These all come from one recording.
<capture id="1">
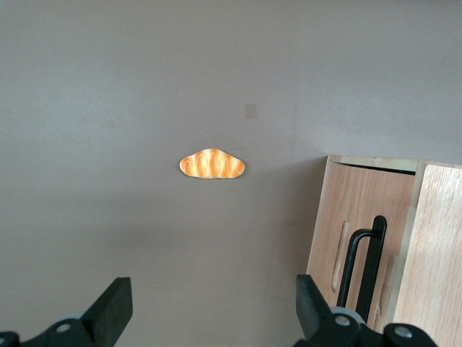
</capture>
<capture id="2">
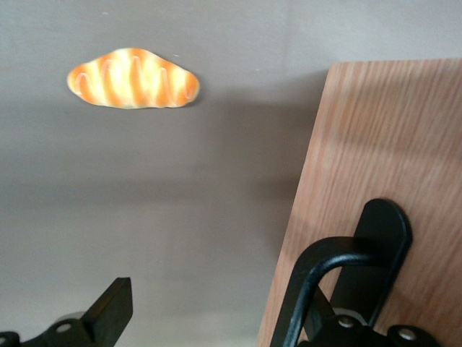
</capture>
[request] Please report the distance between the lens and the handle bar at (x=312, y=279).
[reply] 13.0 centimeters
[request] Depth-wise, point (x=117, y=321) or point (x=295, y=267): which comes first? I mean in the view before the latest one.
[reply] Point (x=117, y=321)
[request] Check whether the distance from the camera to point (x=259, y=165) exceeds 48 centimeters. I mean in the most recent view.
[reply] No
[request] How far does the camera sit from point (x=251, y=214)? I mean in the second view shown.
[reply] 40.9 centimeters
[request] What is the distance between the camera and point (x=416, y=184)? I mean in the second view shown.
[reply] 12.3 centimeters
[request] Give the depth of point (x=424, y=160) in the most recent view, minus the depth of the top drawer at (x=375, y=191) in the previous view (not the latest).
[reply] -25.8 centimeters
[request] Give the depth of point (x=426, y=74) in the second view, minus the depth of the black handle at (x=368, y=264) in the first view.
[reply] -23.1 centimeters
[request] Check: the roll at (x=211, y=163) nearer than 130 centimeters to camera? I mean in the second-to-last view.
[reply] Yes
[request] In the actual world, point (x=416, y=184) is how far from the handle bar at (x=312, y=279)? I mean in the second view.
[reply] 6.3 centimeters
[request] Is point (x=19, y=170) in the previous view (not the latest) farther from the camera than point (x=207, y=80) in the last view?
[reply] Yes
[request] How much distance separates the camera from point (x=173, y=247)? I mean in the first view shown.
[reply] 63.2 centimeters
